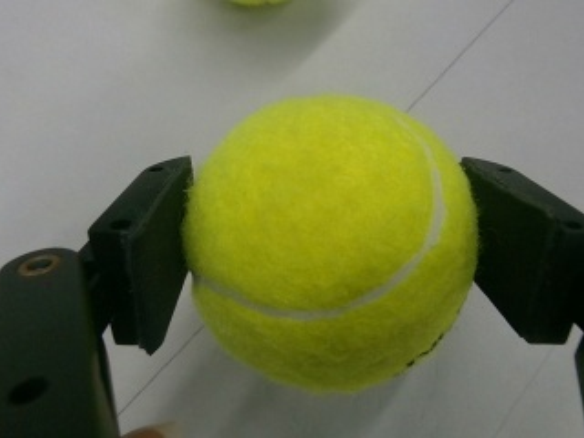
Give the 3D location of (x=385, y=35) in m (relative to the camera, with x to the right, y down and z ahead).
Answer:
(0.039, -0.077, 0.165)

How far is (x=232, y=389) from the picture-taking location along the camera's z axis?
0.124m

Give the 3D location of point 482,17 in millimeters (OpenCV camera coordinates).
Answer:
(83, -88, 170)

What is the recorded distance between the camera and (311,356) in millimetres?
78

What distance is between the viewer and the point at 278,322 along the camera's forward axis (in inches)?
3.05

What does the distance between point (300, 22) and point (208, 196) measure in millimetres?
110

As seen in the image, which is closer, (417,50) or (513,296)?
(513,296)

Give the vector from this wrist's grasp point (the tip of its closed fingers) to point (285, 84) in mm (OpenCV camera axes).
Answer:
(-9, -48, 48)

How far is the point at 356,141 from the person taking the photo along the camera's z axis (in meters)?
0.082

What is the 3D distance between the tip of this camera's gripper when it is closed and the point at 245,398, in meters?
0.066

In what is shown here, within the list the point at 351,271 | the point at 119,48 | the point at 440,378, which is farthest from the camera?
the point at 119,48

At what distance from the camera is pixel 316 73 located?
158 mm

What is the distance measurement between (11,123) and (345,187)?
0.445 feet

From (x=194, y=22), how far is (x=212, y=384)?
5.45 inches

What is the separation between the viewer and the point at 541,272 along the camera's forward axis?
77 mm

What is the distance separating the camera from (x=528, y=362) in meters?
0.130

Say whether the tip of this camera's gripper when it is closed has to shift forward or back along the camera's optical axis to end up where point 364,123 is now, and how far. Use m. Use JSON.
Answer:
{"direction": "back", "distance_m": 0.022}

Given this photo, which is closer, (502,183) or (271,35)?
(502,183)

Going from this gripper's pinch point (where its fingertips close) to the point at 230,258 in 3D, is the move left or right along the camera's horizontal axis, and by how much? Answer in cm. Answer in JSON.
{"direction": "left", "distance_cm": 1.9}

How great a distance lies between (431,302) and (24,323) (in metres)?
0.070

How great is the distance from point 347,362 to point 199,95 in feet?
0.380

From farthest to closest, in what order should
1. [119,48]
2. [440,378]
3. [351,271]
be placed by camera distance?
[119,48] → [440,378] → [351,271]

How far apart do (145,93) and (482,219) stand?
4.98 inches

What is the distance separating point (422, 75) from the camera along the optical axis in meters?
0.160

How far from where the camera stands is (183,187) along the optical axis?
0.099 m

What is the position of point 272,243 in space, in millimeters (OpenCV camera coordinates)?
(-4, 5, 77)

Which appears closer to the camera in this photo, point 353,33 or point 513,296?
point 513,296
